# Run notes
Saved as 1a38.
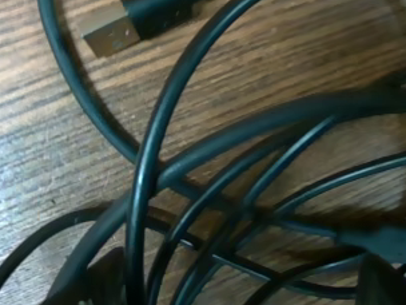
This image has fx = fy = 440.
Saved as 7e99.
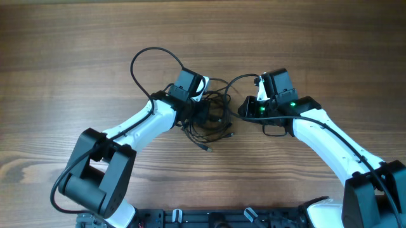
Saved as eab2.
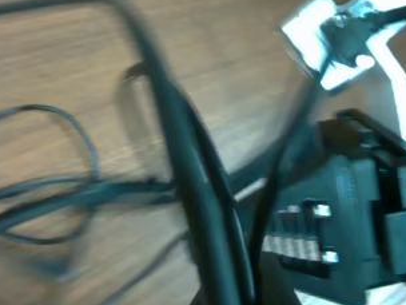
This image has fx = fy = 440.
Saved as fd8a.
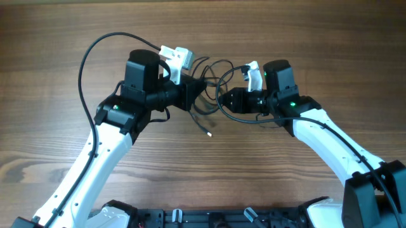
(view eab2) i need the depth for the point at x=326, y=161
Estimated at 0.170 m.

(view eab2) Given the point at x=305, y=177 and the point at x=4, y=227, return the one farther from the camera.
I think the point at x=4, y=227.

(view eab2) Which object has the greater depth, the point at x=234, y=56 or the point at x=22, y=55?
The point at x=234, y=56, it's more distant.

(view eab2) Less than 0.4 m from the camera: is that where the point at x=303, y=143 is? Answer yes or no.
Yes

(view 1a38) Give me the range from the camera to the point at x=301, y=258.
The point at x=301, y=258 sits about 0.132 m away.

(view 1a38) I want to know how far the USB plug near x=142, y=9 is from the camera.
0.111 m or so.

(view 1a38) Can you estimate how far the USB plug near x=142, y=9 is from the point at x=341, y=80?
About 0.061 m apart.

